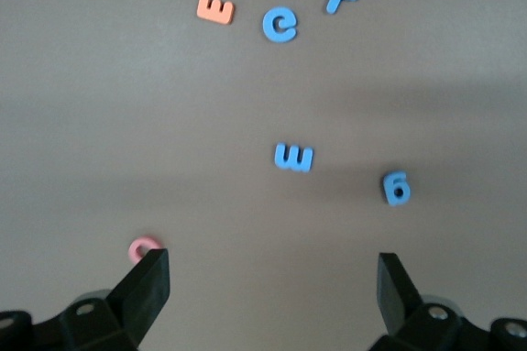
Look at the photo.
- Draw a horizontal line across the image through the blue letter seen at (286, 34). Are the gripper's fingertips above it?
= no
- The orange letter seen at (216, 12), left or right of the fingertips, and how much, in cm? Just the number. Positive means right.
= -6.5
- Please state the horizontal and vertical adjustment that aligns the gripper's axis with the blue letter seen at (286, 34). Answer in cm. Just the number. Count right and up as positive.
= [0.1, 14.2]
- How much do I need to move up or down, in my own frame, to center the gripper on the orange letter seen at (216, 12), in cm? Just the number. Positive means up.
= 16.2
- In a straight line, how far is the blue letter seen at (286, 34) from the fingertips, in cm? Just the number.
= 23.3
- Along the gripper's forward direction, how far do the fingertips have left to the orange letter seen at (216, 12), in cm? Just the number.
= 18.3
